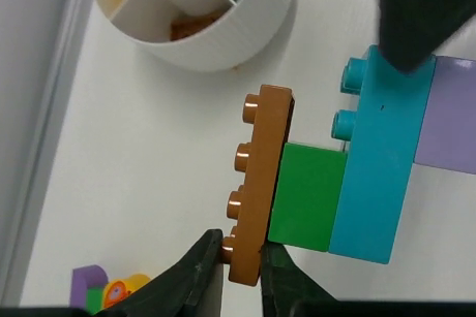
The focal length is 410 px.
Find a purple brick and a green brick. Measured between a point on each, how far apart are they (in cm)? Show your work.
Purple brick: at (458, 115), depth ≈ 11.3 cm
Green brick: at (307, 197), depth ≈ 12.2 cm
Difference in the image plane ≈ 4.7 cm
Depth difference = 12.2 - 11.3 = 0.9 cm
Straight-line distance = √(difference in the image plane² + depth difference²) = √(4.7² + 0.9²) = 4.8 cm
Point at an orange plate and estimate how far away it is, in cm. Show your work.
Pixel: (264, 182)
Opposite edges: (237, 282), (272, 86)
Size in the image = √((272 - 237)² + (282 - 86)²) = 199 px
Real size ≈ 6.2 cm
Depth = focal length · real size / size in the image = 410 · 6.2 / 199 = 12.8 cm
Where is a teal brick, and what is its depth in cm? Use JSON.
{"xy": [378, 171], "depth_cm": 11.8}
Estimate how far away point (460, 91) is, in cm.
11.2
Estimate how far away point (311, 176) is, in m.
0.121
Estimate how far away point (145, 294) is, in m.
0.088
